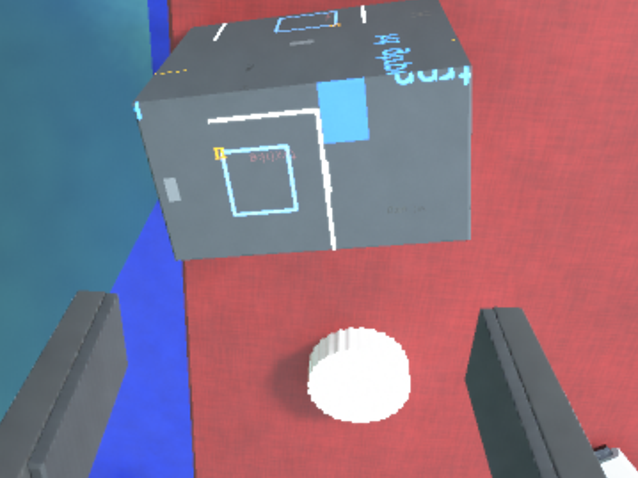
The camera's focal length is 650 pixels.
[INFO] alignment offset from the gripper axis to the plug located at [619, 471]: Right: 160 mm; down: 192 mm.
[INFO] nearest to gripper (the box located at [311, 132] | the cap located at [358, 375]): The box.
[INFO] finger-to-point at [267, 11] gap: 145 mm.
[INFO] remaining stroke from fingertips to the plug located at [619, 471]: 130 mm.
